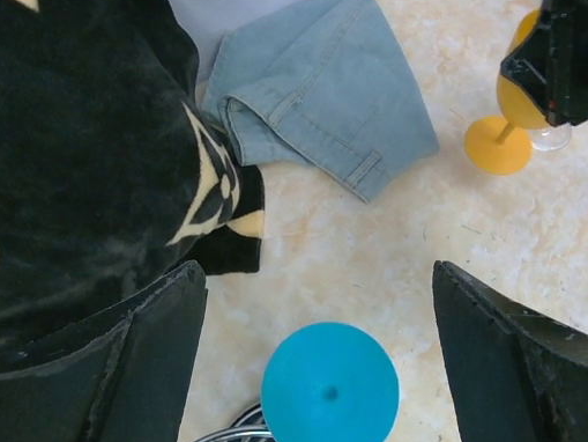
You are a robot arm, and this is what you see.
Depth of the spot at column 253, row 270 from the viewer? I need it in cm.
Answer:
The spot at column 253, row 270 lies at roughly 51.1 centimeters from the camera.
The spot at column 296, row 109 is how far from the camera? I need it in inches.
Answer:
The camera is separated from the spot at column 296, row 109 by 21.8 inches.
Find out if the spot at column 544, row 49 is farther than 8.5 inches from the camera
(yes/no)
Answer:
yes
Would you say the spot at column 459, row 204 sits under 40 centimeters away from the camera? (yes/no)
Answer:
no
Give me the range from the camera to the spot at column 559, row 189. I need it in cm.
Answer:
The distance between the lens and the spot at column 559, row 189 is 53.4 centimeters.
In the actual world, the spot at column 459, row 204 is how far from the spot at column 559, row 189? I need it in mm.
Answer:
The vector from the spot at column 459, row 204 to the spot at column 559, row 189 has a length of 128 millimeters.
